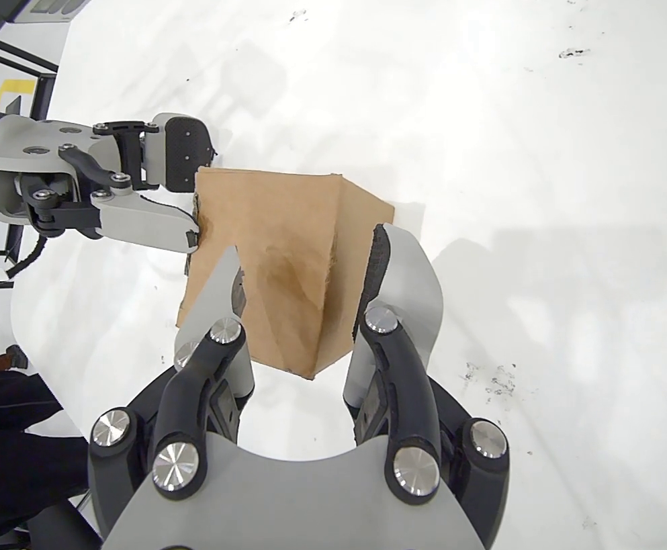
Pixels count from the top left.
Input: From where the camera sits, does pixel x=159, y=322 lie nearer than pixel x=292, y=4?
Output: No.
Input: I'd like the distance from the camera to pixel x=522, y=430. Reply in plain English.
Output: Close to 6.7 inches.
Input: Report the point-to-point distance between pixel x=476, y=429 and pixel x=159, y=322. Reply in plain English.
Output: 11.3 inches or so.
Input: Depth order question: does pixel x=476, y=429 come after pixel x=291, y=404 going away from the camera?
Output: No.
Input: From pixel x=478, y=446, how far is pixel x=292, y=4? Reply in plain English.
Output: I get 11.0 inches.
Input: Pixel x=478, y=446 and pixel x=436, y=180: how much farther off is the second one? Reply in plain English.
Output: 4.4 inches.
Input: Tell me how far it is between pixel x=522, y=430 and pixel x=291, y=404. Reply in plain English.
Output: They're about 5.5 inches apart.
